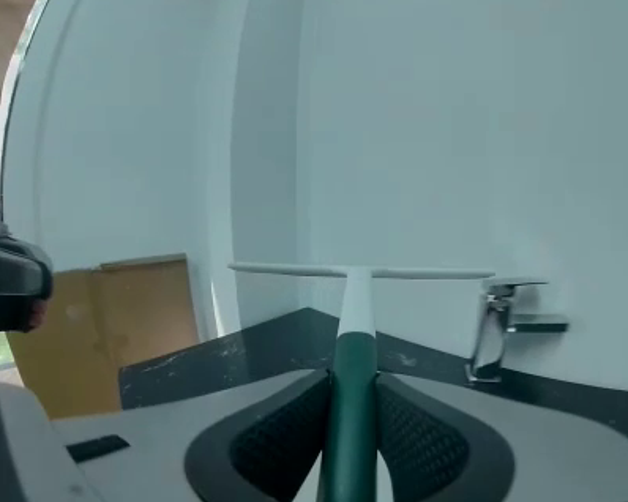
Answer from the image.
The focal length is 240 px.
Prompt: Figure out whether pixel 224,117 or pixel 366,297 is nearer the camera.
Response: pixel 366,297

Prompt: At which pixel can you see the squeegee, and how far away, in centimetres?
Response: 354,340, 11.3 cm

